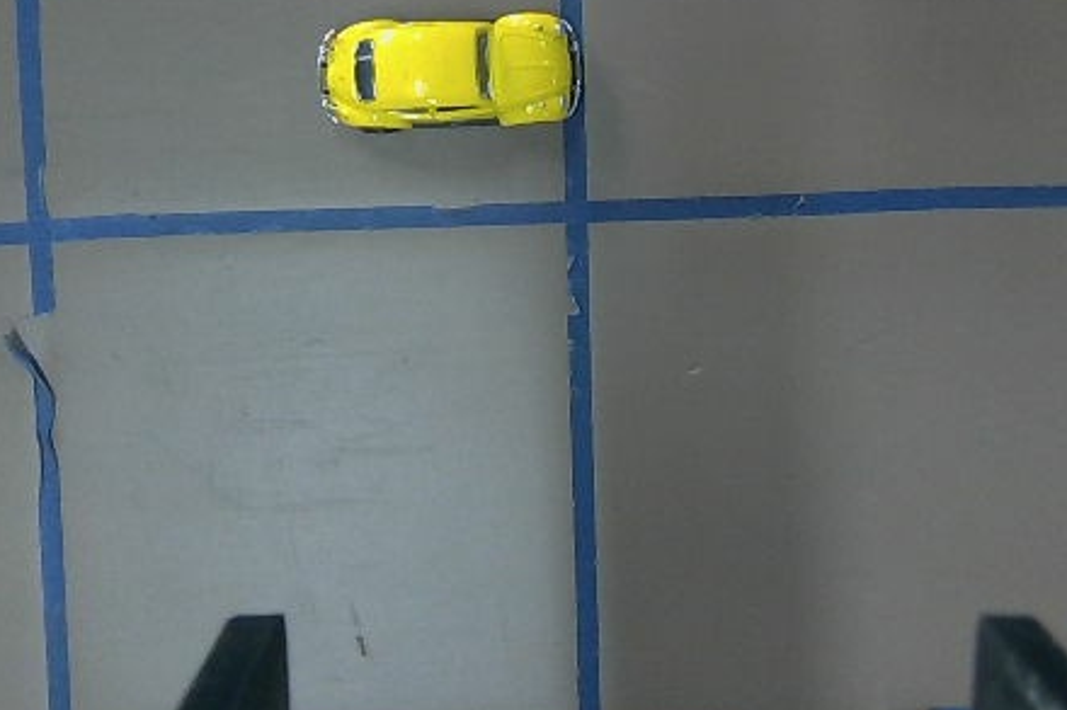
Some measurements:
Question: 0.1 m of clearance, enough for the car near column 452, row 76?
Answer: yes

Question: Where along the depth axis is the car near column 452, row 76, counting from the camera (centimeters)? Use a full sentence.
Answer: The distance from the camera to the car near column 452, row 76 is 46.4 cm.

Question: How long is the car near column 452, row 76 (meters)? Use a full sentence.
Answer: The length of the car near column 452, row 76 is about 0.114 m.

